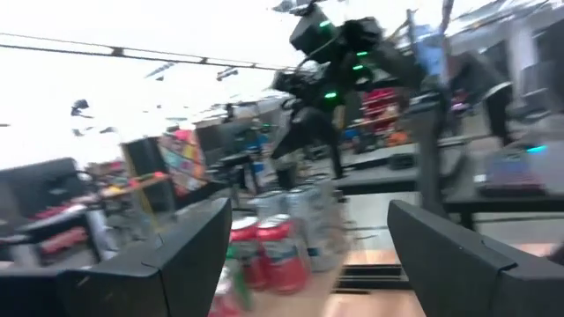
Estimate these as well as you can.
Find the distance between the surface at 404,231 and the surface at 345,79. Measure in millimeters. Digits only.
374

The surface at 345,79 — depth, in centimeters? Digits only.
43.2

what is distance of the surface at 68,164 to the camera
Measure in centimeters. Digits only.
284.5

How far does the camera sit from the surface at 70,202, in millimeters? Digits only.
2821

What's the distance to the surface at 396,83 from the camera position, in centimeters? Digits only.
55.2

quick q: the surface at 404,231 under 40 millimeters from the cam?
nope

